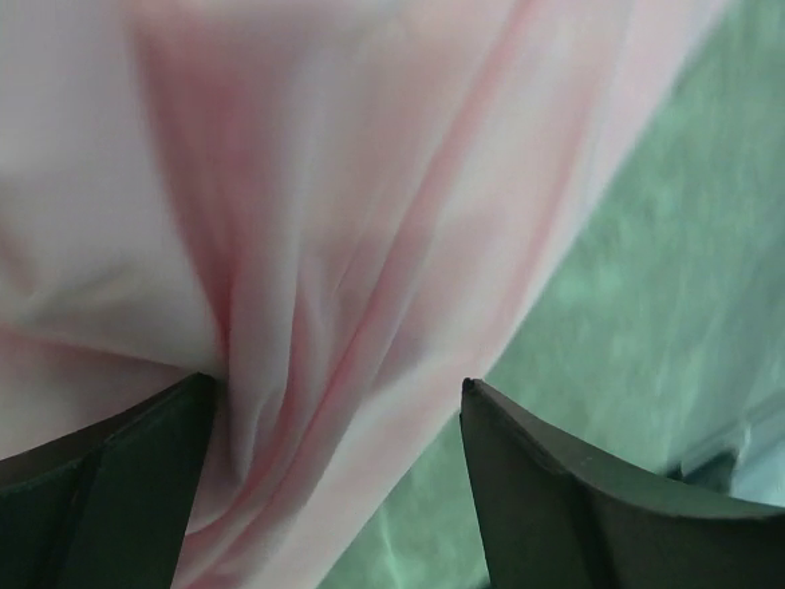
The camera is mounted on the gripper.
the pink cloth at (x=316, y=204) distance along gripper axis (millimeters):
42
